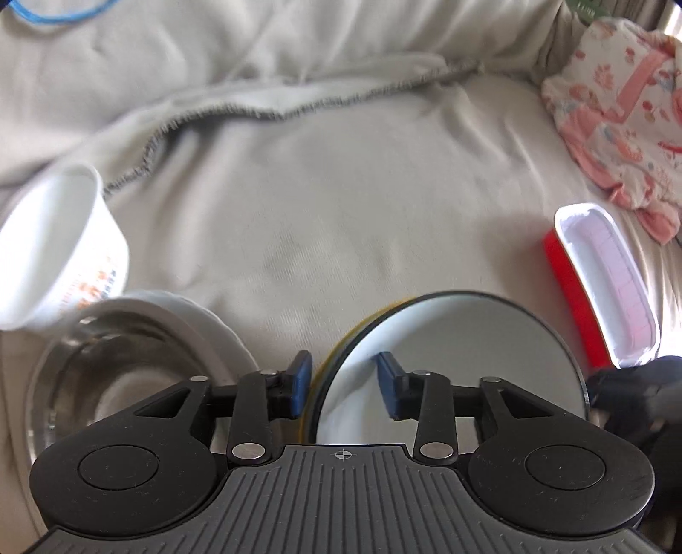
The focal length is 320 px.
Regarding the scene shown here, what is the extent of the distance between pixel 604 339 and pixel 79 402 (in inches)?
15.79

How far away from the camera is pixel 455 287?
237 millimetres

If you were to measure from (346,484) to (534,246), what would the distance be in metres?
0.291

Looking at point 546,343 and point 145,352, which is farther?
point 145,352

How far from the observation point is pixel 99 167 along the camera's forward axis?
0.874 feet

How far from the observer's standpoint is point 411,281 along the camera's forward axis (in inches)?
9.31

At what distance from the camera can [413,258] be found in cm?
24.6

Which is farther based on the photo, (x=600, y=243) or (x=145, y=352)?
(x=600, y=243)

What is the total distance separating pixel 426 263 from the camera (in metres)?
0.244

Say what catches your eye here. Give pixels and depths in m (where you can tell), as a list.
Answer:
- steel bowl [119,363]: 0.165 m
- black-rimmed plate [452,363]: 0.145 m
- tipped white printed bowl [56,247]

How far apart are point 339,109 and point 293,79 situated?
0.102 meters

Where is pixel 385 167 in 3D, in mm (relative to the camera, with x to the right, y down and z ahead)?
(43, -110, 290)

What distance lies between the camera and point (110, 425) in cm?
5.7

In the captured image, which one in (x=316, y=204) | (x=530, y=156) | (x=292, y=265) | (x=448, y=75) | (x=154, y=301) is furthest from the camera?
(x=448, y=75)

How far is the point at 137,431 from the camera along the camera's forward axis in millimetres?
58

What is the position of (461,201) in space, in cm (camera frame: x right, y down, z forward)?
(11.4, -7.6, 27.9)

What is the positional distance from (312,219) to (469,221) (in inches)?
5.50

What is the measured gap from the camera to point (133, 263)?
22.4cm
